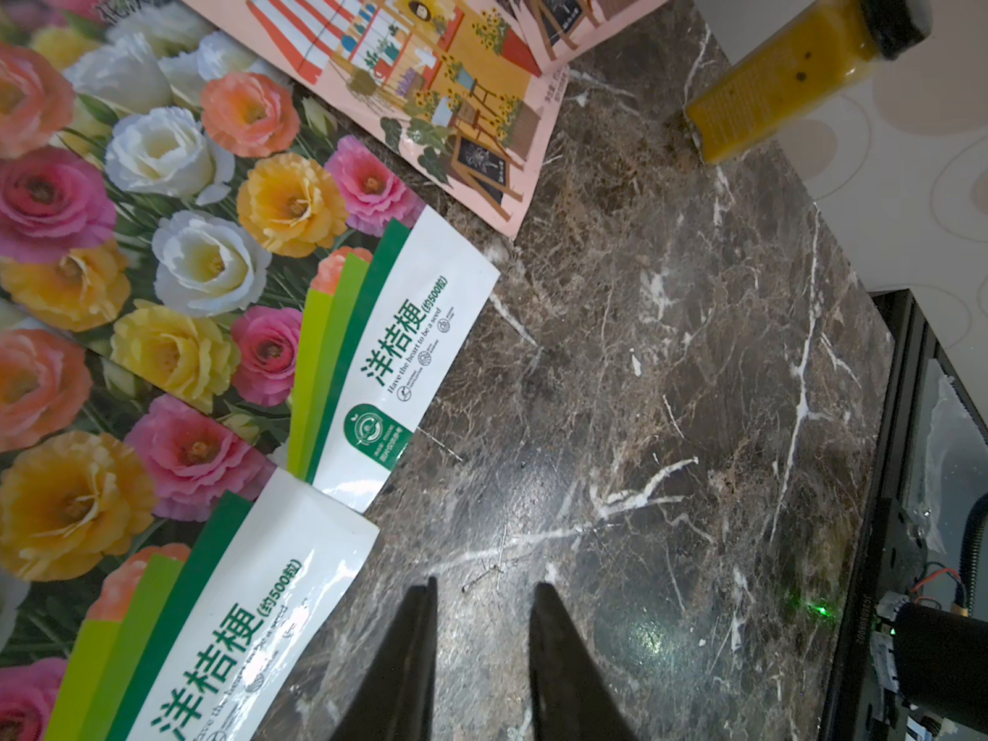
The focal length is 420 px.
Moving straight along its axis, the tool tip reaches the level of the yellow jar after 7.6 inches.
To point right at the yellow jar, I need to shift 6.9 inches right and 5.1 inches up.
